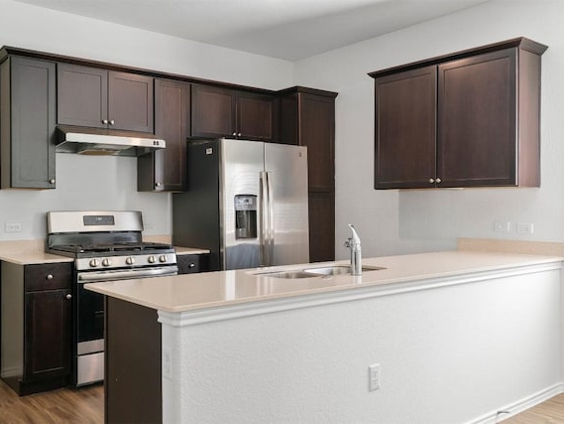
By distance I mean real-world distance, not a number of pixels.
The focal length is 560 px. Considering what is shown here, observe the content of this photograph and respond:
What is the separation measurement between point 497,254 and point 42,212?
11.0ft

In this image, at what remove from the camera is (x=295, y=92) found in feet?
17.0

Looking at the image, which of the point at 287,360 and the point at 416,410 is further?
the point at 416,410

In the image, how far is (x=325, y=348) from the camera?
8.06 feet

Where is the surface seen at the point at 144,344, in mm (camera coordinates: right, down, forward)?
(-550, 526, 2254)

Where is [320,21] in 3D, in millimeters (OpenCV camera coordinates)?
(320, -1572, 4664)

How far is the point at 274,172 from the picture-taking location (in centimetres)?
480

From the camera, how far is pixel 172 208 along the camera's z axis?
4.98 meters

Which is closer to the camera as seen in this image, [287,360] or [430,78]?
[287,360]

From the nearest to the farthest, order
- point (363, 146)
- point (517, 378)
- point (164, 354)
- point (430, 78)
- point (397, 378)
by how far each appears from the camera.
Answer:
point (164, 354), point (397, 378), point (517, 378), point (430, 78), point (363, 146)

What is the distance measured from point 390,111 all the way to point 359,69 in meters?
1.04

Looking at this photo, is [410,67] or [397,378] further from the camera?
[410,67]

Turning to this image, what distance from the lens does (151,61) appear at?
4.91m

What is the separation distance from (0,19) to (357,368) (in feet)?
11.6

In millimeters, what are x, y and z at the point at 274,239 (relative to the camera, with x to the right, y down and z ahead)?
(-67, 235, 4777)

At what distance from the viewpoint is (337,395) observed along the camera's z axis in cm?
249

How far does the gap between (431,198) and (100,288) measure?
9.83 ft

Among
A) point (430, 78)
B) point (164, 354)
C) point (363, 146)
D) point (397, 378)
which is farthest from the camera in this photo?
point (363, 146)

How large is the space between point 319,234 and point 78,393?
2550 millimetres

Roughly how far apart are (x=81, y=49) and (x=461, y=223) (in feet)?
10.8

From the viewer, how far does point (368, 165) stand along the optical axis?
5.14 m

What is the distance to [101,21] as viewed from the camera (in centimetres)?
460

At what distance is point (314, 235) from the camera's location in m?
5.34
